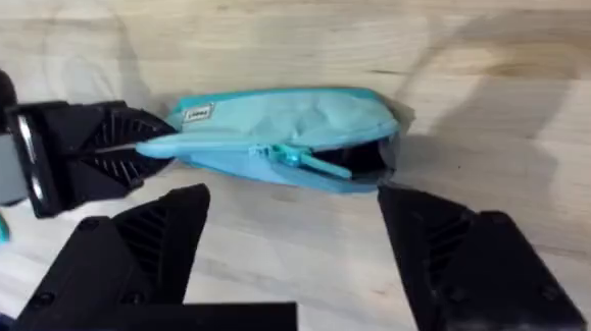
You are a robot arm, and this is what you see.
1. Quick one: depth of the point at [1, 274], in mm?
634 mm.
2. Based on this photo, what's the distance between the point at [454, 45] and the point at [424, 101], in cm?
4.9 cm.
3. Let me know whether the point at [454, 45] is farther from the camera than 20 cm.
Yes.
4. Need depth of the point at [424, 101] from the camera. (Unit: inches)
12.4 in.
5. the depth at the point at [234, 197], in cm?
41.2 cm.
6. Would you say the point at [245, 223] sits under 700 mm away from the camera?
Yes.
